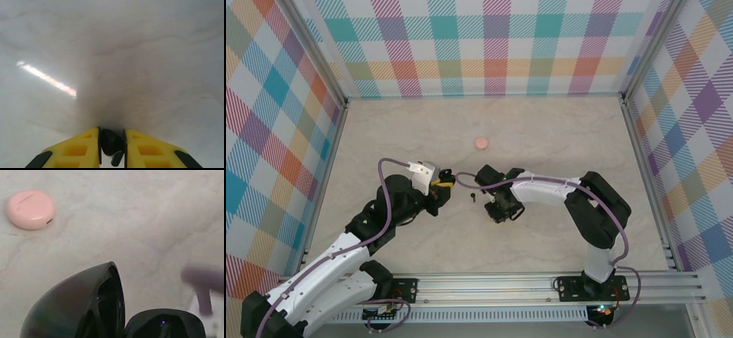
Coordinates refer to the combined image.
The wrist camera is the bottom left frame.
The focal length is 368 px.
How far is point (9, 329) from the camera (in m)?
0.309
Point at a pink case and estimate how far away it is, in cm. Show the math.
Pixel: (31, 211)
Edges: (7, 210), (55, 210)
Span in the image = 55 - 7 = 48 px
Physical span: about 4.8 cm
Distance from the camera = focal length * physical span / span in the image = 368 * 4.8 / 48 = 36.8 cm
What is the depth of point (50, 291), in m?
0.077
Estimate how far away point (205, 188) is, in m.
0.503
